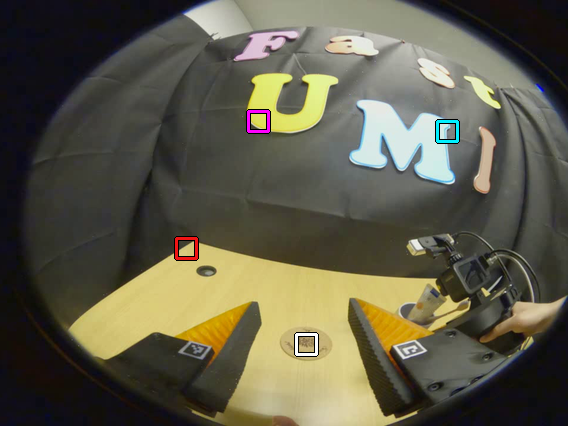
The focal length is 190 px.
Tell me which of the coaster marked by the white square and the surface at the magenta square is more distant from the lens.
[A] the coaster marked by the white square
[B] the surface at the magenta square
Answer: B
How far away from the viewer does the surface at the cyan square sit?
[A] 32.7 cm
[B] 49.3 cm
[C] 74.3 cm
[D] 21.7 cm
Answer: B
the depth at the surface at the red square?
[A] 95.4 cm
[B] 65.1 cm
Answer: B
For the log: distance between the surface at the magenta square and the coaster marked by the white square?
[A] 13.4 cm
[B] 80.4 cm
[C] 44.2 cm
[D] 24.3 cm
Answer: B
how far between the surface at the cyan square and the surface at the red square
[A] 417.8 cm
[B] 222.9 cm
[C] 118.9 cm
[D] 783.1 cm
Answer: C
